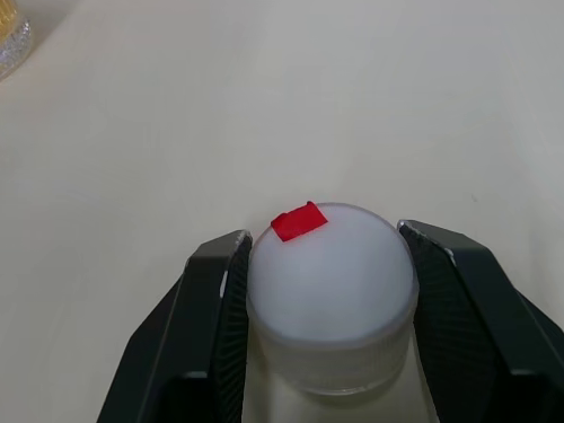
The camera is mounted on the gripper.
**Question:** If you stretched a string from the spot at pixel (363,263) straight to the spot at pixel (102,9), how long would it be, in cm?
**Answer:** Close to 17.4 cm.

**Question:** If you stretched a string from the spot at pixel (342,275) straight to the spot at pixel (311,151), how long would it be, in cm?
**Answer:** Close to 5.5 cm.

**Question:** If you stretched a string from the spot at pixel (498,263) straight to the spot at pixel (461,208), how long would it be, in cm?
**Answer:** Close to 4.4 cm.

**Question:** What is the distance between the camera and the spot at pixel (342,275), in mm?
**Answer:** 81 mm from the camera.

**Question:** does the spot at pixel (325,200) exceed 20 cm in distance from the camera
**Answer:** no

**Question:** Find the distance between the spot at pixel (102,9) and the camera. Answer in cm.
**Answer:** Estimated at 19.1 cm.

